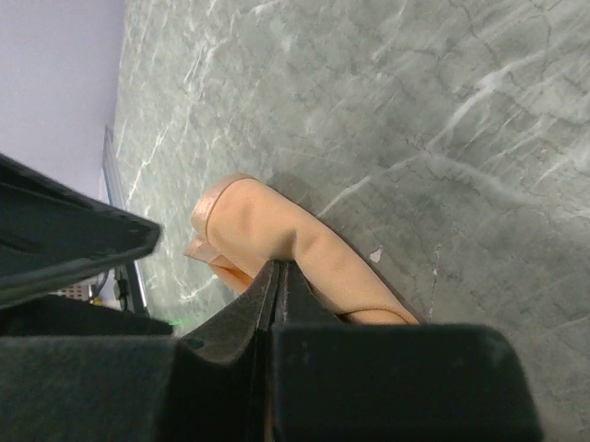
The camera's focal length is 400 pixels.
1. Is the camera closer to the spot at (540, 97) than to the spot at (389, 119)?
yes
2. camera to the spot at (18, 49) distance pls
42.7 centimeters, roughly.
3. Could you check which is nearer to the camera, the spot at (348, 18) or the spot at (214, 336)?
It's the spot at (214, 336).
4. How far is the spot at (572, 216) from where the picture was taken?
I'd say 7.6 centimeters.
